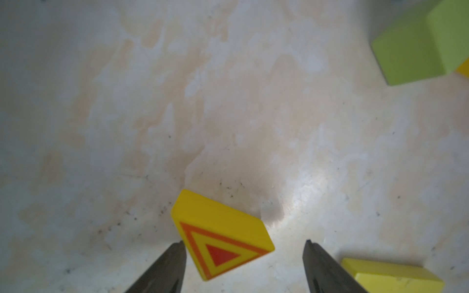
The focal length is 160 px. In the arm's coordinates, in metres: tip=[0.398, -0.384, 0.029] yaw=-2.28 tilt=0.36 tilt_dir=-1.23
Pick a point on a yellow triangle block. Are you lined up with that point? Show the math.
Yellow triangle block: pixel (220, 235)
Where the gripper would land: (237, 237)
Error right in the picture ≈ -0.012 m
Error up in the picture ≈ 0.019 m
Picture right, in the arm's axes = (cos(yaw), sin(yaw)) = (cos(-2.28), sin(-2.28)) = (-0.651, -0.759)
Picture up, in the arm's axes = (-sin(yaw), cos(yaw)) = (0.759, -0.651)
Move = error right × picture right + error up × picture up = -0.012 × (-0.651, -0.759) + 0.019 × (0.759, -0.651) = (0.022, -0.003) m
Goal = tip + move = (0.398, -0.384) + (0.022, -0.003) = (0.420, -0.387) m
Length of the move = √(0.022² + (-0.003)²) = 0.022 m
Lined up (within 0.02 m)? 0.022 ≥ 0.02, so no
